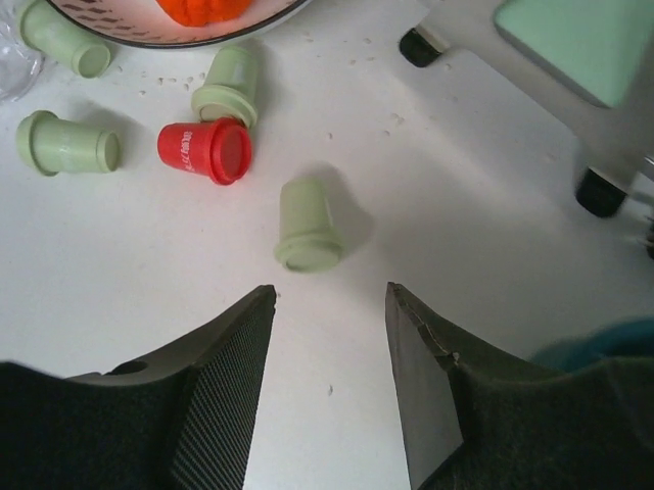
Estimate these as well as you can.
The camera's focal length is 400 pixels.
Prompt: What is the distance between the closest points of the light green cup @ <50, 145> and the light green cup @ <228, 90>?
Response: 0.048 metres

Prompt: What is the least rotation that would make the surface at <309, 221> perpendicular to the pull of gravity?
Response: 20 degrees

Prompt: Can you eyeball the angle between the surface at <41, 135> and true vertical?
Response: 63 degrees

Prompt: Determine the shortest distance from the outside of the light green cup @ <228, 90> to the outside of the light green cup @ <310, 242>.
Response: 0.041 metres

